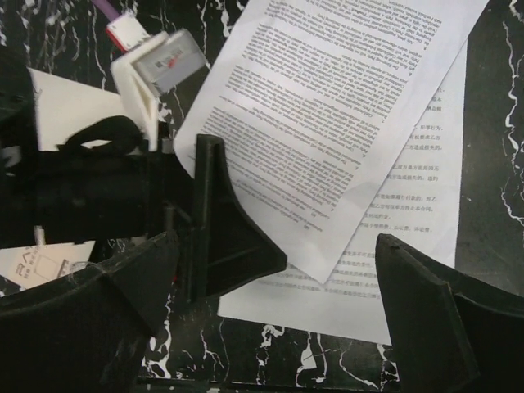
Left or right of the claw is the top sheet located at (x=331, y=67)? Reply in plain English.
=> Right for the top sheet located at (x=331, y=67).
distance camera the top sheet located at (x=331, y=67)
Reply in plain English.
=> The camera is 33.2cm from the top sheet located at (x=331, y=67).
